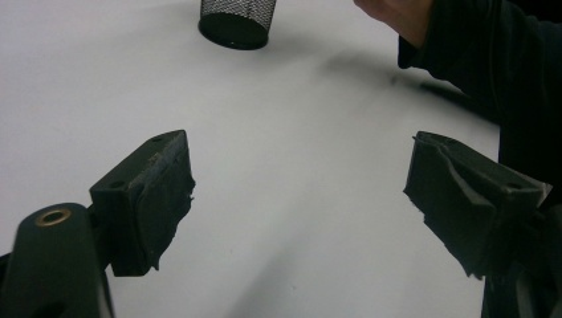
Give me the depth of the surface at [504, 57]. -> 30.2 cm
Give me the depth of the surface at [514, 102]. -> 32.2 cm
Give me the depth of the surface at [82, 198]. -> 15.7 cm
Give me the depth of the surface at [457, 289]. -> 17.7 cm
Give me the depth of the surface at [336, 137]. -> 25.5 cm
